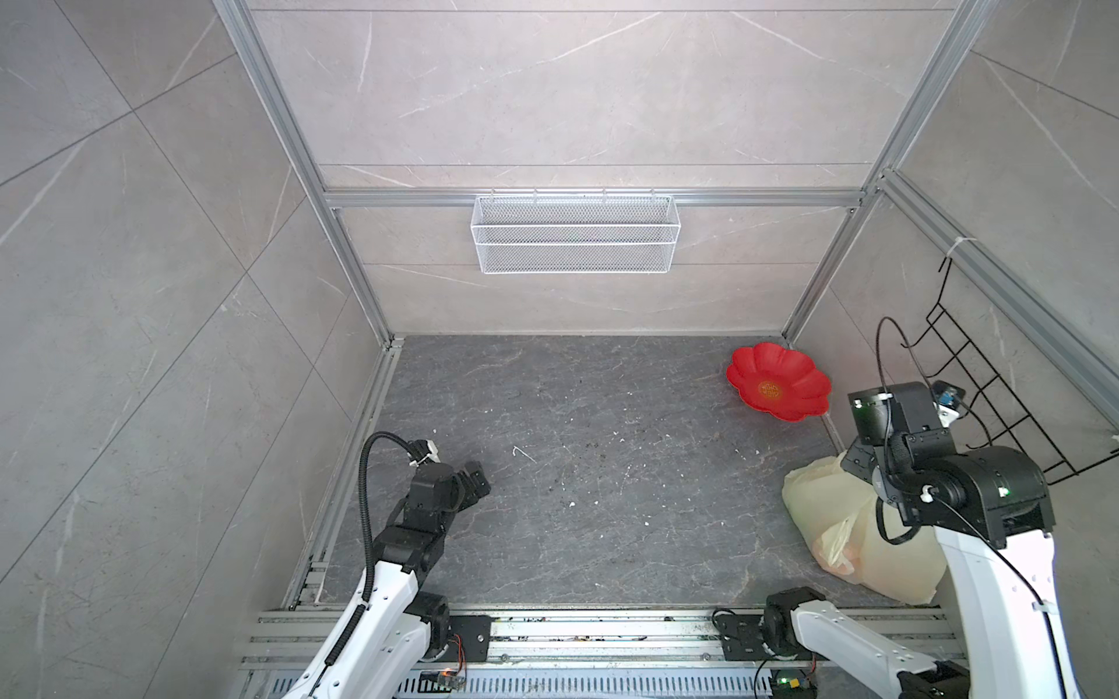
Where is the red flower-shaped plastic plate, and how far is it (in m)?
(783, 382), 1.124 m
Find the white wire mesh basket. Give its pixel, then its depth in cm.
(640, 239), 89.8 cm
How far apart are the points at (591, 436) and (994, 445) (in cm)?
72.4
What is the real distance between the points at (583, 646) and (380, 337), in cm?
95.1
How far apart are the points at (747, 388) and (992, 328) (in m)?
0.48
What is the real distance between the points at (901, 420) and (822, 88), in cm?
69.5
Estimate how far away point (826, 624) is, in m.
0.59
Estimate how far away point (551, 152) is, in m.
0.87
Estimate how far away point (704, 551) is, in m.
0.86
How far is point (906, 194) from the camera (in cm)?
82.2
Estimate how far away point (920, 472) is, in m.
0.39
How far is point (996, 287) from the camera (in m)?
0.65
